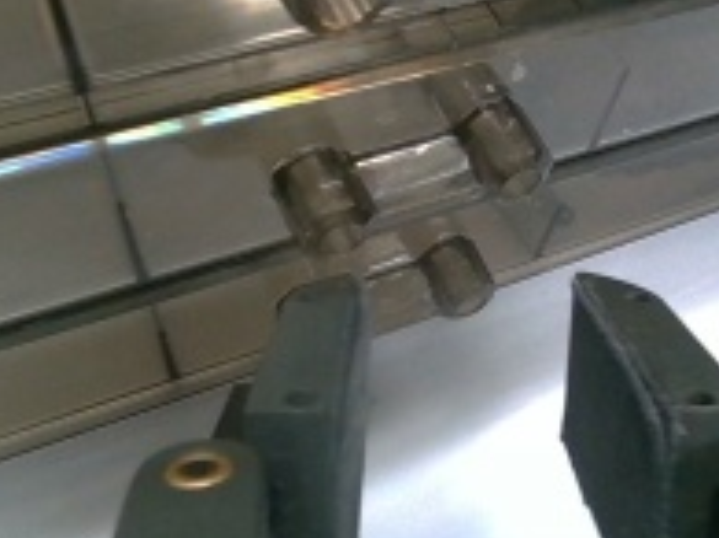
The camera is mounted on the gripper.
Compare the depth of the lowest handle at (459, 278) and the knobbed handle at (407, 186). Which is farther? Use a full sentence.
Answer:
When the lowest handle at (459, 278) and the knobbed handle at (407, 186) are compared by camera distance, the farther is the lowest handle.
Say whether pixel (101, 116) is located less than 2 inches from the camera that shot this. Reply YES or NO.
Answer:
NO
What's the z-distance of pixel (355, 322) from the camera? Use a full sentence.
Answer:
The picture puts pixel (355, 322) at a depth of 3.5 inches.
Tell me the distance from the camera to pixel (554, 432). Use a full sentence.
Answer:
In this image, the depth of pixel (554, 432) is roughly 5.6 inches.
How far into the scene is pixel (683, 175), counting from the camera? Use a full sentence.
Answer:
From where the picture was taken, pixel (683, 175) is about 5.9 inches away.
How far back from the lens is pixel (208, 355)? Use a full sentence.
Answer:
Looking through the camera, pixel (208, 355) is about 5.3 inches away.
